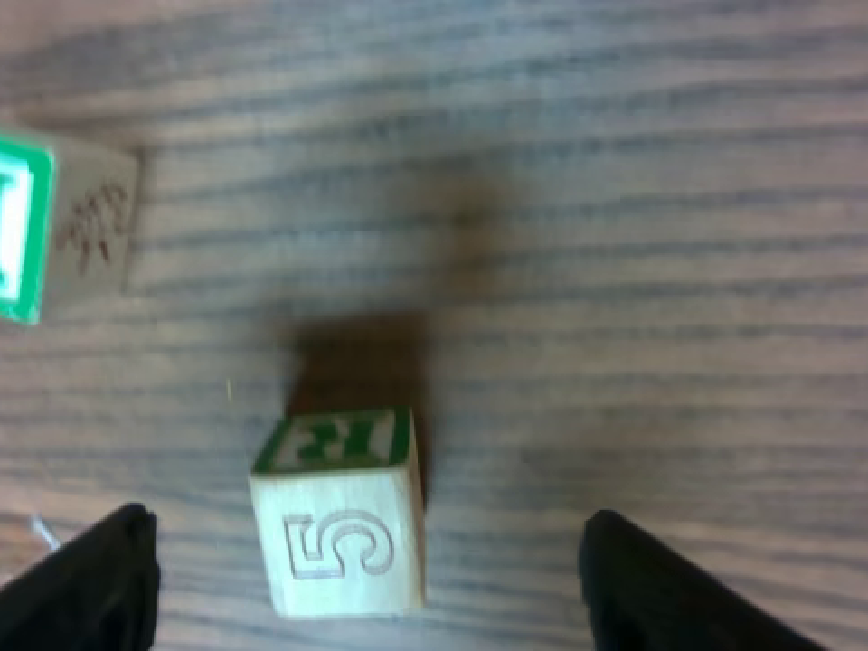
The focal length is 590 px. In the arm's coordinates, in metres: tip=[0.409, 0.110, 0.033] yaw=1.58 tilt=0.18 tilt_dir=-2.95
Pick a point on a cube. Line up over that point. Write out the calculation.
Cube: at (335, 478)
Spot straight below the gripper: (384, 507)
Offset right in the image ≈ -0.009 m
Offset up in the image ≈ 0.005 m
Image right, in the arm's axes = (cos(yaw), sin(yaw)) = (cos(1.58), sin(1.58)) = (-0.009, 1.000)
Image up, in the arm's axes = (-sin(yaw), cos(yaw)) = (-1.000, -0.009)
Move = offset right × image right + offset up × image up = -0.009 × (-0.009, 1.000) + 0.005 × (-1.000, -0.009) = (-0.005, -0.009) m
Goal = tip + move = (0.409, 0.110) + (-0.005, -0.009) = (0.404, 0.101) m
Length of the move = √((-0.005)² + (-0.009)²) = 0.010 m
Already lined up (within 0.02 m)? 0.010 < 0.02, so yes
